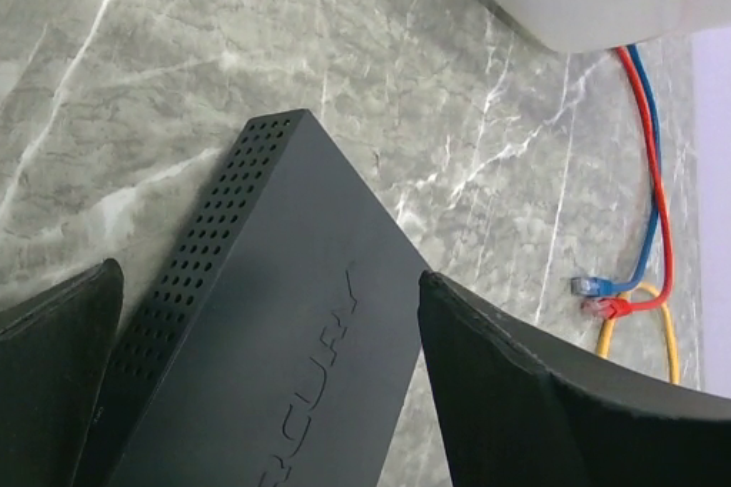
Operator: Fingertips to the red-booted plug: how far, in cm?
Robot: approximately 32.5 cm
